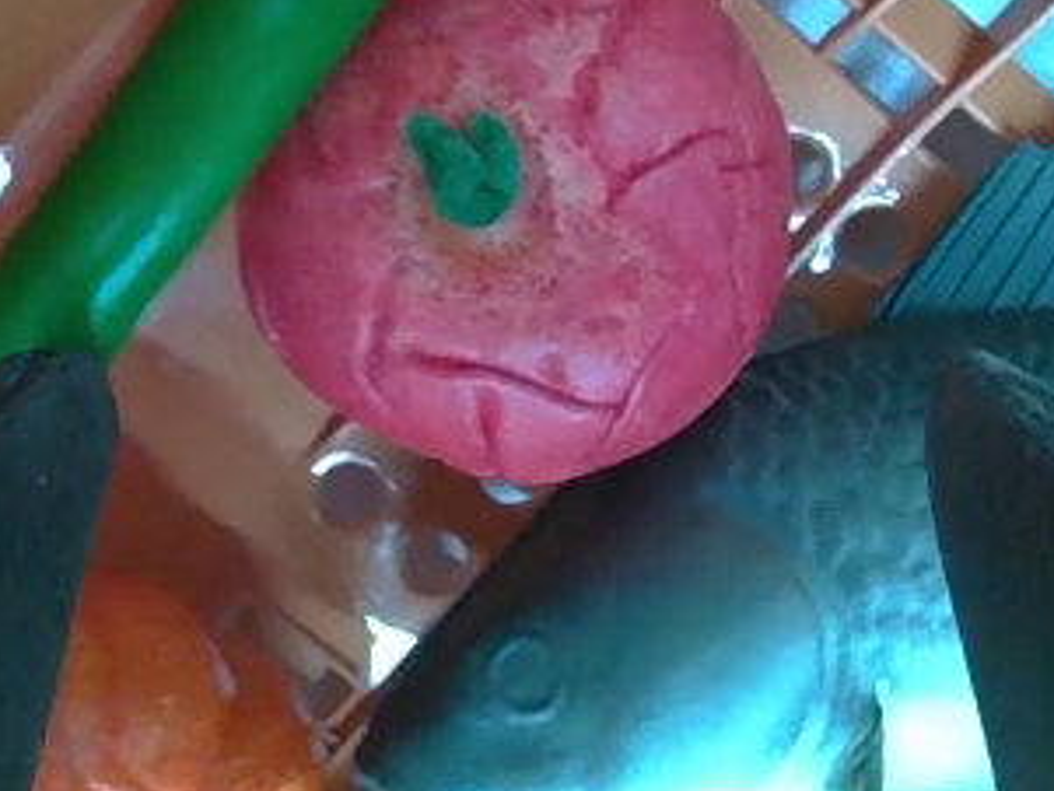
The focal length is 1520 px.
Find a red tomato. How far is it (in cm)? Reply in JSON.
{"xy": [519, 201], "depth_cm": 17.2}
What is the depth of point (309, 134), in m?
0.179
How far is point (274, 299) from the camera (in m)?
0.185
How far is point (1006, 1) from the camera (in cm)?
23.1
